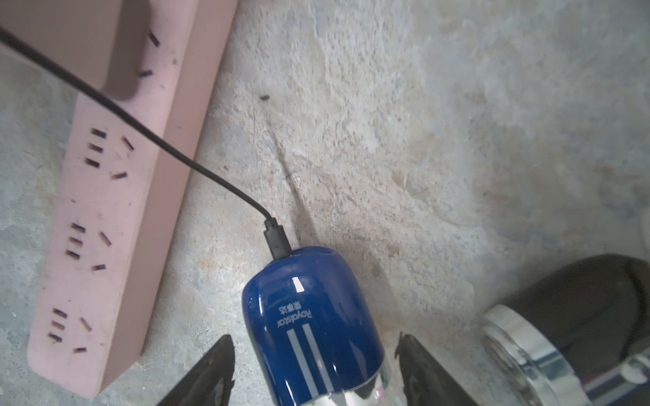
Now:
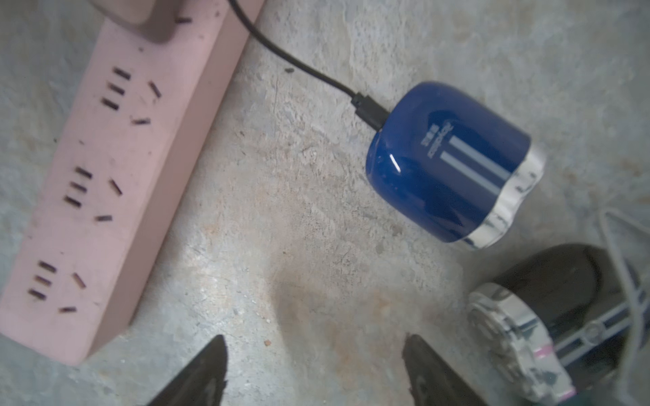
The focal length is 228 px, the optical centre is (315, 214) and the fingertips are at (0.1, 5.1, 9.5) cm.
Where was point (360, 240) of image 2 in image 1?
[354, 263]
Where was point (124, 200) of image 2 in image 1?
[113, 250]
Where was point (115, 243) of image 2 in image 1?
[110, 289]
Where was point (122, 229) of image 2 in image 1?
[114, 277]
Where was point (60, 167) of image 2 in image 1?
[59, 225]
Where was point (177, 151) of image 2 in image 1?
[158, 197]
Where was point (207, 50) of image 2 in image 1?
[169, 99]
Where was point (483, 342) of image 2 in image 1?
[502, 371]
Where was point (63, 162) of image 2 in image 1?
[61, 220]
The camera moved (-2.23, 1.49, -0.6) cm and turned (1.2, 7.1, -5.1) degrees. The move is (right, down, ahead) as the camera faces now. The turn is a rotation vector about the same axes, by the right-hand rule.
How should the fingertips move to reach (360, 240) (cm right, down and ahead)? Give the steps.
In image 1: (354, 263)
Lens distortion: small
With the camera's turn undone = (354, 263) rotated by (-1.2, -7.1, 5.1) degrees = (321, 269)
Disparity in x = 321 - 360 = -39 px
Pixels from centre = 321 - 315 = 6 px
Depth = (focal length * move right - pixels from centre * move ahead) / disparity = (228 * (-2.23) - 6 * (-0.6)) / (-39) = (-508.44 - (-3.6)) / (-39) = -504.84 / (-39) = 12.9 cm
Right of the camera: about 2.6 cm
Down from the camera: about 1.3 cm
Offset = (right, down, depth) - fingertips = (2.6, 1.3, 12.9) - (0.1, 5.1, 9.5) = (2.5, -3.8, 3.4) cm
Between the fingers? no
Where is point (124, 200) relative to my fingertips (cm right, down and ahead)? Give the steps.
In image 1: (113, 250)
Lens distortion: small
With the camera's turn undone = (113, 250) rotated by (-1.2, -7.1, 5.1) degrees = (52, 238)
Disparity in x = 52 - 124 = -72 px
Pixels from centre = 52 - 315 = -263 px
Depth = (focal length * move right - pixels from centre * move ahead) / disparity = (228 * (-2.23) - (-263) * (-0.6)) / (-72) = (-508.44 - 157.8) / (-72) = -666.24 / (-72) = 9.3 cm
Right of the camera = (x - centre x) * depth / focal length = (124 - 315) * 9.3 / 228 = -7.8 cm
Down from the camera = (y - centre y) * depth / focal length = (200 - 214) * 9.3 / 228 = -0.6 cm
Offset = (right, down, depth) - fingertips = (-7.8, -0.6, 9.3) - (0.1, 5.1, 9.5) = (-7.9, -5.7, -0.2) cm
Between the fingers? no
